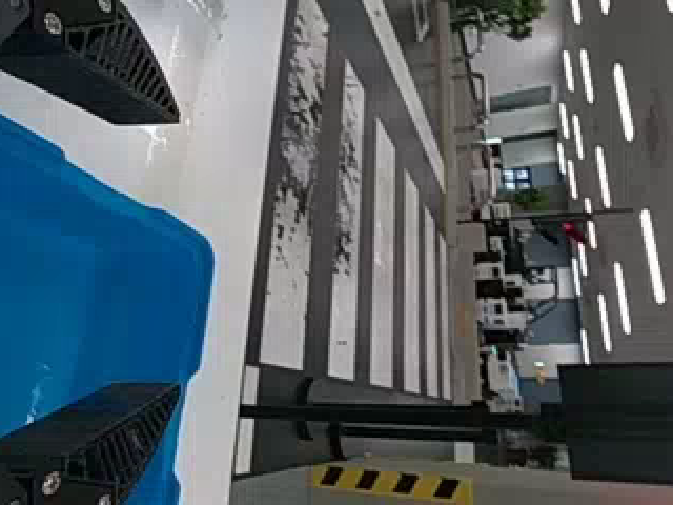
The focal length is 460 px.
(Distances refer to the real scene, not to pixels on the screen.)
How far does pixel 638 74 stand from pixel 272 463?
6621mm

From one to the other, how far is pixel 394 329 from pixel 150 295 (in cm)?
361.1

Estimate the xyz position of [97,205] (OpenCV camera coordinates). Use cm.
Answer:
(-17.4, -3.5, 33.5)

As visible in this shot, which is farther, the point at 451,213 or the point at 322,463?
the point at 451,213

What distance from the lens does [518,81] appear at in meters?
9.990

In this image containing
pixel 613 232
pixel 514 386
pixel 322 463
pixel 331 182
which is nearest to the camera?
pixel 322 463

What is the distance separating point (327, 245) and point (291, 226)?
44.4cm

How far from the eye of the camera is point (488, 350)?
908.9 cm

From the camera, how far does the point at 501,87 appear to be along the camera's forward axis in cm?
1015.7

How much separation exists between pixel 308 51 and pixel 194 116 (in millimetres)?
2423

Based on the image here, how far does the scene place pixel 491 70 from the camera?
384.92 inches

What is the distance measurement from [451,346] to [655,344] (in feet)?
8.960

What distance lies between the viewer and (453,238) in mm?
6942

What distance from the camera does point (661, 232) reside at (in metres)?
5.476

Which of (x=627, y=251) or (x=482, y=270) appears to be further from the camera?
(x=482, y=270)

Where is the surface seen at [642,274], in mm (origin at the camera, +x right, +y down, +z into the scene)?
(4386, 317, 6416)

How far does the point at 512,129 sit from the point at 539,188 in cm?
155.5

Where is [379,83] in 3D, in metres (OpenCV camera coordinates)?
(0.392, -1.541, 4.130)

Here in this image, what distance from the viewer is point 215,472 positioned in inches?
20.31

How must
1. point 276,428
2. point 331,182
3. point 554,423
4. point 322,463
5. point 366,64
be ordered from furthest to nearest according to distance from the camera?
point 366,64
point 331,182
point 322,463
point 276,428
point 554,423

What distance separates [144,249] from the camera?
0.406 meters

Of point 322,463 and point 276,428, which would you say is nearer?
point 276,428

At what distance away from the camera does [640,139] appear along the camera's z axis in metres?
5.945
